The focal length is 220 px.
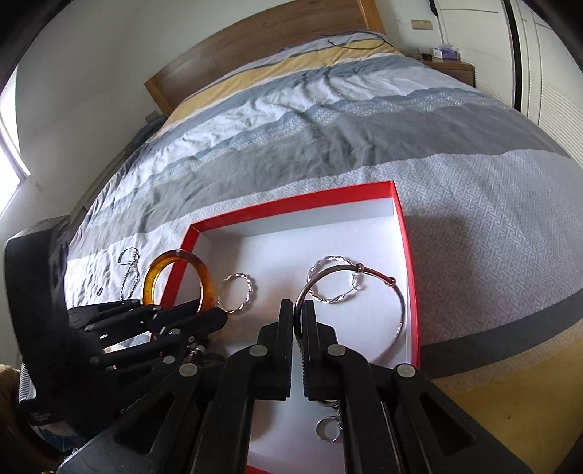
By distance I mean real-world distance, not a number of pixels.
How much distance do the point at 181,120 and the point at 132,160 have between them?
388mm

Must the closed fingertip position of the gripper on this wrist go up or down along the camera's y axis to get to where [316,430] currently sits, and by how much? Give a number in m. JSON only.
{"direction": "down", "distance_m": 0.082}

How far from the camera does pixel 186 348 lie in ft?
0.377

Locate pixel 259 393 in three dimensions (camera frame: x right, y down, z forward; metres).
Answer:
(-0.012, 0.048, 0.063)

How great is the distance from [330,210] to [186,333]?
0.143 metres

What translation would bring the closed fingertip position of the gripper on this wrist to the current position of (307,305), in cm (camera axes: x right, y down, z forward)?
(0.4, -0.8, -1.7)

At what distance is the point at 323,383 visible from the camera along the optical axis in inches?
2.52

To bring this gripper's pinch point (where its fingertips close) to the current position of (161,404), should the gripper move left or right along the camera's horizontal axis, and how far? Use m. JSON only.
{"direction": "left", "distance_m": 0.042}

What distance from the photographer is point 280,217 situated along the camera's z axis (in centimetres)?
19.9

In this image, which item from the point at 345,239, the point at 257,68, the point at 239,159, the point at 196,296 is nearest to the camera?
the point at 345,239

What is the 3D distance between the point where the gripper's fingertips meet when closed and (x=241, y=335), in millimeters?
70

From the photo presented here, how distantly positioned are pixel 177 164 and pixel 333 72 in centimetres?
64.3

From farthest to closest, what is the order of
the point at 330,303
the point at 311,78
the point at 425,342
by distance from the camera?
the point at 311,78 > the point at 330,303 > the point at 425,342

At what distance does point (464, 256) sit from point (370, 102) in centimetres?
35.1

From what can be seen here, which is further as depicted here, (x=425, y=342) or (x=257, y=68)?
(x=257, y=68)

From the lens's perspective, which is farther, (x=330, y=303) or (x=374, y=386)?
(x=330, y=303)

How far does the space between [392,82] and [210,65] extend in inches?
58.15

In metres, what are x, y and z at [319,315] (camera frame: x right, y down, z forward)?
(0.016, 0.048, 0.157)

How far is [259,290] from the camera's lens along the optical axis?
18.8cm

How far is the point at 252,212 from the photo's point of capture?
0.655 ft

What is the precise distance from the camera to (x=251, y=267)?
0.205 m

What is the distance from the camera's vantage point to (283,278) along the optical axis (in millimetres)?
185

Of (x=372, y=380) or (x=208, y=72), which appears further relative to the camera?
(x=208, y=72)

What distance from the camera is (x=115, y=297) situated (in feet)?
0.909

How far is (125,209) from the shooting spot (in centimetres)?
50.1

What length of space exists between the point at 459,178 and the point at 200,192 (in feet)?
1.171

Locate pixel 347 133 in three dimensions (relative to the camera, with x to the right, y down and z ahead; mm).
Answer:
(71, -158, 276)
